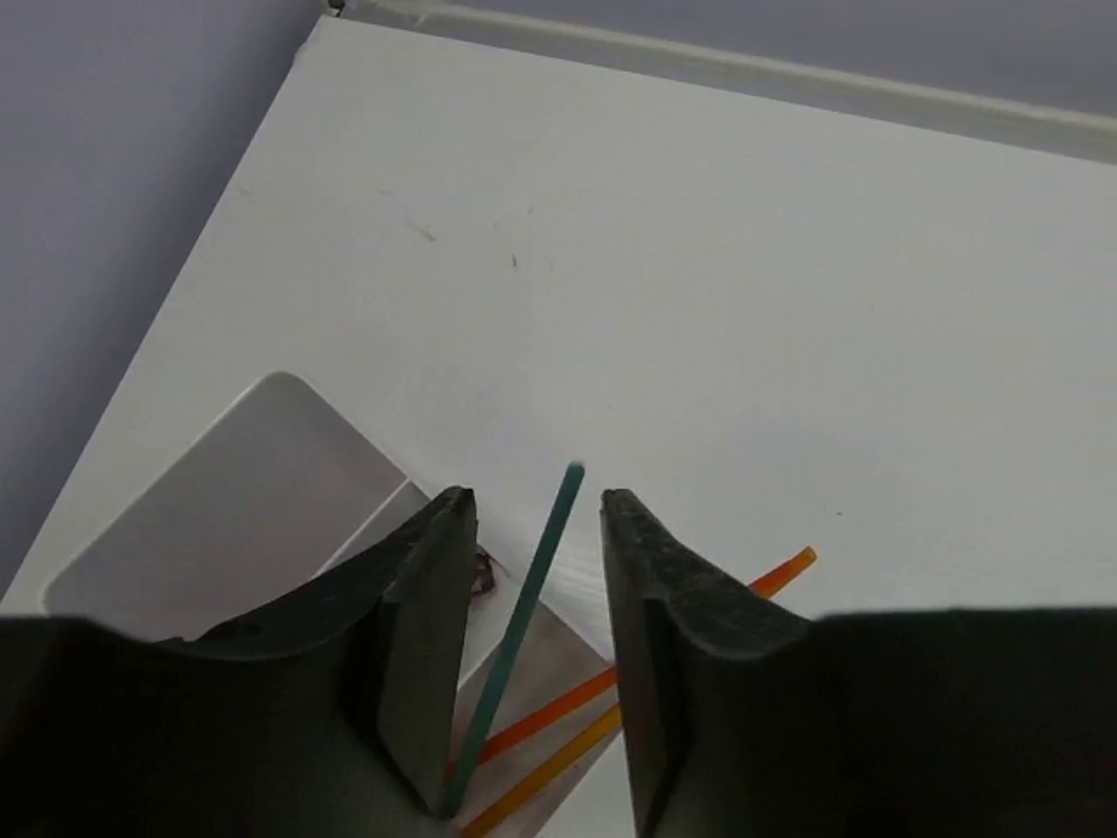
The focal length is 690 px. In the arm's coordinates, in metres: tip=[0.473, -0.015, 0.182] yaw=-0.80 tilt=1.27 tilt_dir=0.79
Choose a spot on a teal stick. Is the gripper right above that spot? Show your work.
Teal stick: pixel (479, 728)
Where the gripper would land: (582, 602)
Error right in the image ≈ -0.043 m
Error up in the image ≈ -0.050 m
Image right, in the arm's axes = (cos(yaw), sin(yaw)) = (cos(-0.80), sin(-0.80)) = (0.697, -0.717)
Image up, in the arm's axes = (-sin(yaw), cos(yaw)) = (0.717, 0.697)
Move = error right × image right + error up × image up = -0.043 × (0.697, -0.717) + (-0.050) × (0.717, 0.697) = (-0.066, -0.004) m
Target = tip + move = (0.473, -0.015) + (-0.066, -0.004) = (0.407, -0.019) m
Distance to move = √((-0.066)² + (-0.004)²) = 0.066 m
Lined up (within 0.02 m)? 0.066 ≥ 0.02, so no
